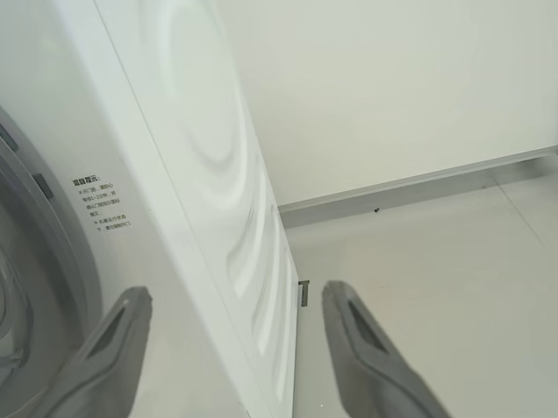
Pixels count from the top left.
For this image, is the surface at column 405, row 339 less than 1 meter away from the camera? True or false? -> true
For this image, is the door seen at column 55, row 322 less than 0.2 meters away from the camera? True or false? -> false
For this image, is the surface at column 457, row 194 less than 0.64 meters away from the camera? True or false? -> false
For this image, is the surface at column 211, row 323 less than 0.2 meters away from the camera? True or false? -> false
